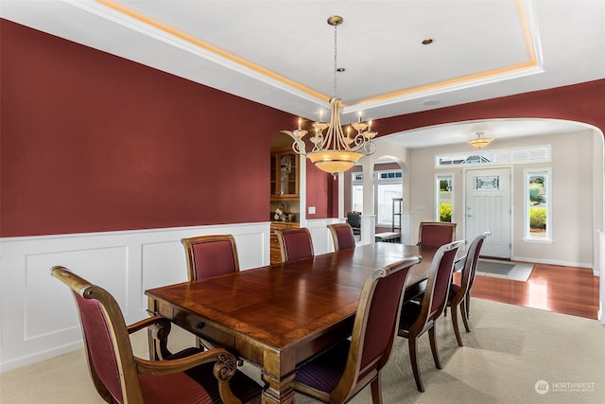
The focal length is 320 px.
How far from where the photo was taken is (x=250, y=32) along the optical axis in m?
2.67

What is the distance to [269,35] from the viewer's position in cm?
271

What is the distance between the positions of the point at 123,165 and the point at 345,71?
2439mm

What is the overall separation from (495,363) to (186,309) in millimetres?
2389

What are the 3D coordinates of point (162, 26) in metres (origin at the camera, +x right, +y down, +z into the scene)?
(-1.15, -1.44, 2.61)

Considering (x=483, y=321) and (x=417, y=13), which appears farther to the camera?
(x=483, y=321)

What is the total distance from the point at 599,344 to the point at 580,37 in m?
2.62

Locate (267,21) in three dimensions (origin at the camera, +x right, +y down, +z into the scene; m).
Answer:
(-0.28, -1.42, 2.49)

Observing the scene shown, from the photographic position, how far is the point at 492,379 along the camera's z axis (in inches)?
89.0

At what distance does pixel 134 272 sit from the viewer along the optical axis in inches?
119

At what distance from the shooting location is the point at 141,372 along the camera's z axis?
111 cm

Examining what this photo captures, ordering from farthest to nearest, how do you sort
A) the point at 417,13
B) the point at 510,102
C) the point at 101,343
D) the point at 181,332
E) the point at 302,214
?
1. the point at 302,214
2. the point at 510,102
3. the point at 181,332
4. the point at 417,13
5. the point at 101,343

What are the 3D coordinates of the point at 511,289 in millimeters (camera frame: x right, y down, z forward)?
(3022, 1255, 4578)

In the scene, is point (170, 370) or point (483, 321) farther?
point (483, 321)

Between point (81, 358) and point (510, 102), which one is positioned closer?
point (81, 358)

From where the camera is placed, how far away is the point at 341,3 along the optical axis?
2270mm

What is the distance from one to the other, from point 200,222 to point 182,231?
245 millimetres

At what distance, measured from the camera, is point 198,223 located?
11.7 feet

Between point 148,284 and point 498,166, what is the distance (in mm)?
7289

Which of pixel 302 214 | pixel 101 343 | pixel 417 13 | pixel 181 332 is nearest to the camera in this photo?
pixel 101 343

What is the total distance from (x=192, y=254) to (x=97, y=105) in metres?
1.70

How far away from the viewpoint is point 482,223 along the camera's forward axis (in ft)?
24.3

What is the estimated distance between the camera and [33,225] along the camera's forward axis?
2465 millimetres
